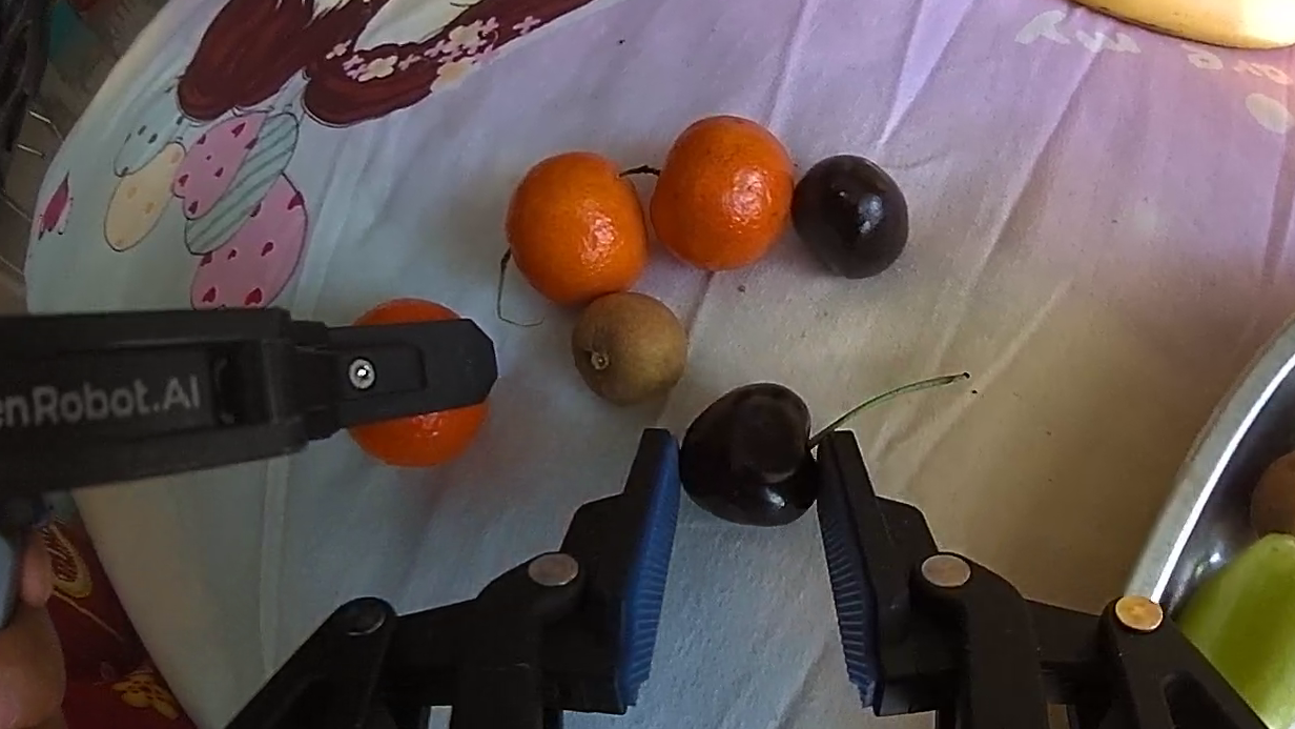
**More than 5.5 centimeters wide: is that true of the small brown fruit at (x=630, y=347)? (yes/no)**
no

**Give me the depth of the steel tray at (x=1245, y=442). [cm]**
Around 9.7 centimeters.

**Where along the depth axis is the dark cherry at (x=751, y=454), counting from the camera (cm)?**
Depth: 11.5 centimeters.

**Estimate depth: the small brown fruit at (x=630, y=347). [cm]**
Depth: 13.5 centimeters.

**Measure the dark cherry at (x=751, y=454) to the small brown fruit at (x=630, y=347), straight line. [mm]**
About 37 millimeters.

